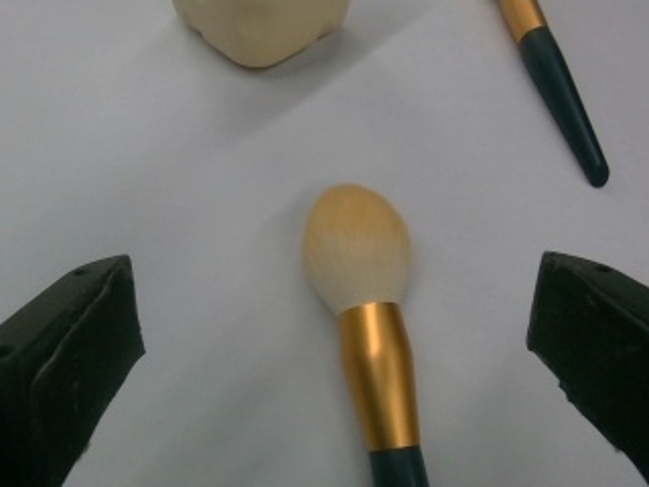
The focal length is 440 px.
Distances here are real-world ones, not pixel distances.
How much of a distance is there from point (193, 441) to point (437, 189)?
15.1cm

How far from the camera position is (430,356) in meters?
0.175

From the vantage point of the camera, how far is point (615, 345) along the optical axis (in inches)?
3.02

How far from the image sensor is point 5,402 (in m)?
0.056

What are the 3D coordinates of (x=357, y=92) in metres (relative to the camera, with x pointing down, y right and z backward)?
(-0.081, 0.018, -0.239)

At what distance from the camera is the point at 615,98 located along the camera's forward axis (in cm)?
25.7

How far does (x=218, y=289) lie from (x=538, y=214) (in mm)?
151

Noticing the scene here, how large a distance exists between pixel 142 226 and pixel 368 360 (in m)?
0.112

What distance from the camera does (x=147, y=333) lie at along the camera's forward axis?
0.165 metres

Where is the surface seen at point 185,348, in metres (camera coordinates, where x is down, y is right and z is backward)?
(0.040, -0.053, -0.165)

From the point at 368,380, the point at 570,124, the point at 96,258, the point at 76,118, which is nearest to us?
the point at 368,380

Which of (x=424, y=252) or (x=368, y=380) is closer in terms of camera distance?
(x=368, y=380)

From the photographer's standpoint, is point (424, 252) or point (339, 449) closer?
point (339, 449)

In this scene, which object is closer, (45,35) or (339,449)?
(339,449)

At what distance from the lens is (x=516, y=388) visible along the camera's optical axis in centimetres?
17.2

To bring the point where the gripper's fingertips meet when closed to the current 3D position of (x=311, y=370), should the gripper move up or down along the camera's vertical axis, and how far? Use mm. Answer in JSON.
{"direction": "down", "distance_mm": 40}

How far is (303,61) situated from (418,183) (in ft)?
0.322

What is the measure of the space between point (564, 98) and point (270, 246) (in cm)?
17.3

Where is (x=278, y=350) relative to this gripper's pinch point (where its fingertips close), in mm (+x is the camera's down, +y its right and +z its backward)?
(33, -18, -55)

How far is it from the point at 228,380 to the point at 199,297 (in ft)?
0.116

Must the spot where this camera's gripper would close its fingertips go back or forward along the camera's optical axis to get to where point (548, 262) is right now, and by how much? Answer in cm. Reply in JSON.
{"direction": "back", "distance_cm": 2.2}

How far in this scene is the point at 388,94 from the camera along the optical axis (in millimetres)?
241

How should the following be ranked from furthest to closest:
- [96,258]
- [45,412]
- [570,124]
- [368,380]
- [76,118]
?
[570,124]
[76,118]
[96,258]
[368,380]
[45,412]

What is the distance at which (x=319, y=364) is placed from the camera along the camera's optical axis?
16.8cm

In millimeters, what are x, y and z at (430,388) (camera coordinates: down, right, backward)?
(55, 40, -169)

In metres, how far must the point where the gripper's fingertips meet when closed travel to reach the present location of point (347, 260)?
0.040

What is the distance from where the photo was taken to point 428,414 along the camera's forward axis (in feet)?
0.538
